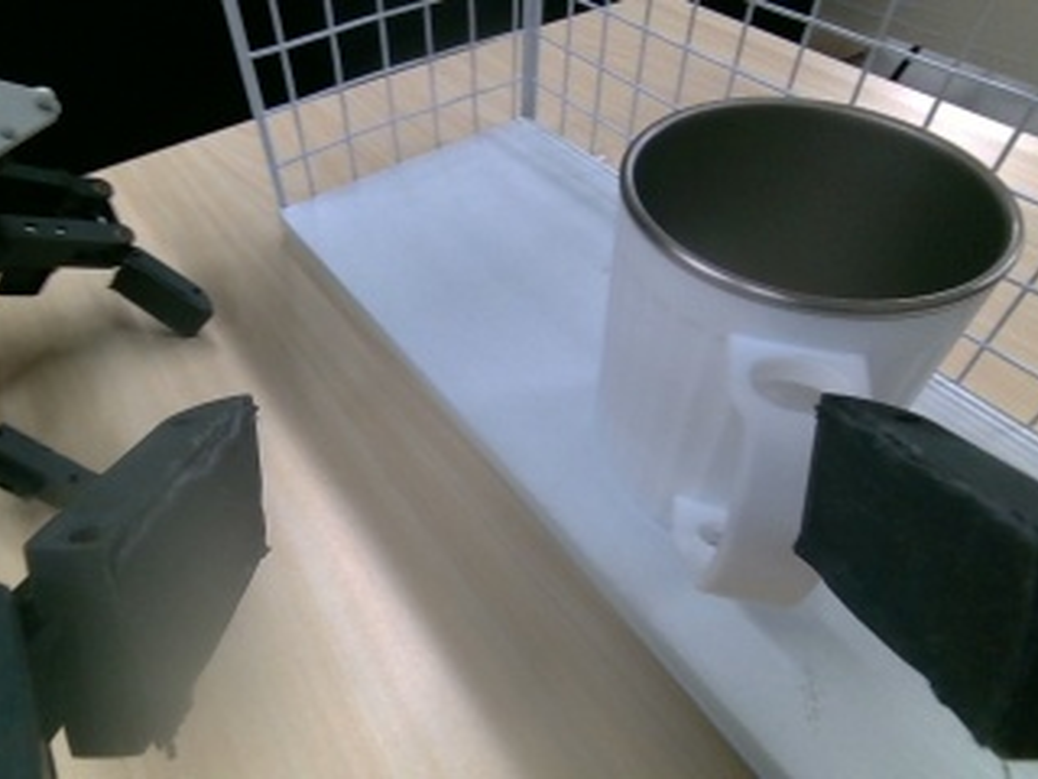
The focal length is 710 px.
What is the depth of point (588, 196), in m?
0.345
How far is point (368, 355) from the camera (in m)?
0.298
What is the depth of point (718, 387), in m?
0.159
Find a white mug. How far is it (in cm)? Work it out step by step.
Position in the image: (815, 251)
Edges: (640, 500), (876, 115)
Apparent size = sqrt((876 - 640)**2 + (500 - 115)**2) = 452 px
Physical size ~ 12.3 cm
Distance from the camera = focal length * physical size / apparent size = 710 * 12.3 / 452 = 19.3 cm
